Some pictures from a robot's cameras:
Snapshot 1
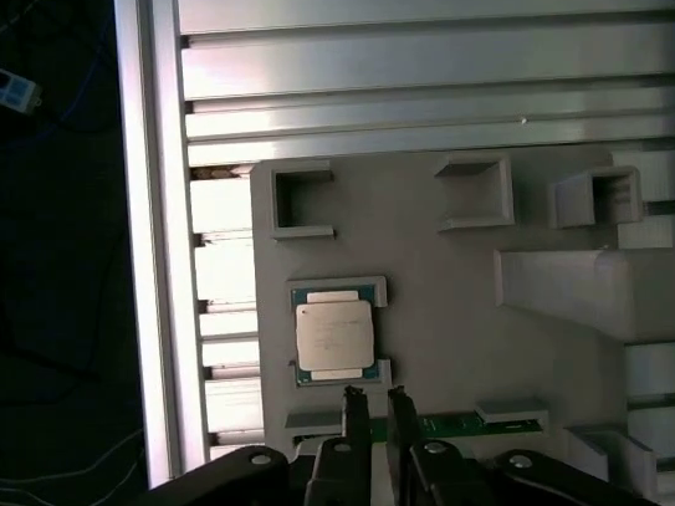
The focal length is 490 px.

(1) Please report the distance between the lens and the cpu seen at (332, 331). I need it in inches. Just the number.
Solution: 10.8
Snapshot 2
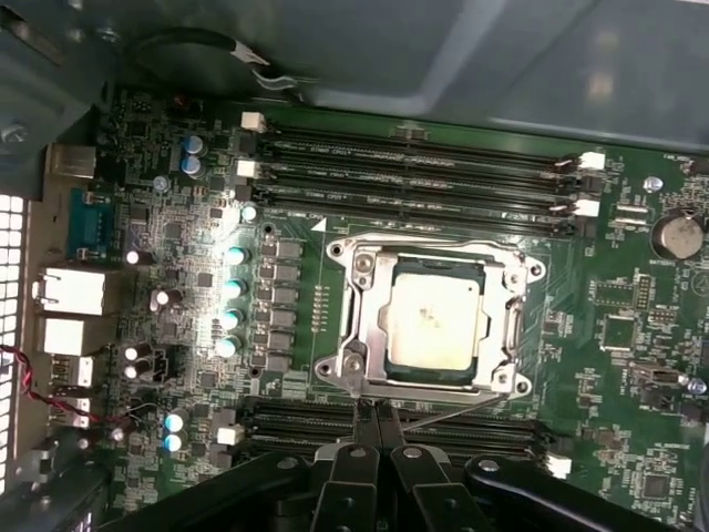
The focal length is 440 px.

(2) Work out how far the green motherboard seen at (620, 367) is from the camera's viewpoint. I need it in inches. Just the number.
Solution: 8.4
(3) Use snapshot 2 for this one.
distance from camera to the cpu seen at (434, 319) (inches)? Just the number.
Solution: 7.9
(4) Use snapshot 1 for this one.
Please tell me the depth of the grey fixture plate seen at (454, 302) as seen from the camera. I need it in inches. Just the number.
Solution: 11.4
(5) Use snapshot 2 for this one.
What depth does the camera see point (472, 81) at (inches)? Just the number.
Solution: 6.4
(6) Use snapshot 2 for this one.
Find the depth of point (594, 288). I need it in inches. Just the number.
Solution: 8.3
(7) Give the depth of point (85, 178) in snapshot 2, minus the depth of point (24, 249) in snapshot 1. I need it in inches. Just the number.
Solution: -36.2
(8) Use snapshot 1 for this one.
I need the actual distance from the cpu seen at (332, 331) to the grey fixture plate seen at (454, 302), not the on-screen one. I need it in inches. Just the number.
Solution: 2.9
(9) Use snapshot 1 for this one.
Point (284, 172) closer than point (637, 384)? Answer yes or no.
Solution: Yes
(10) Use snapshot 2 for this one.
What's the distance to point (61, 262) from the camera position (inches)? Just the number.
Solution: 7.2
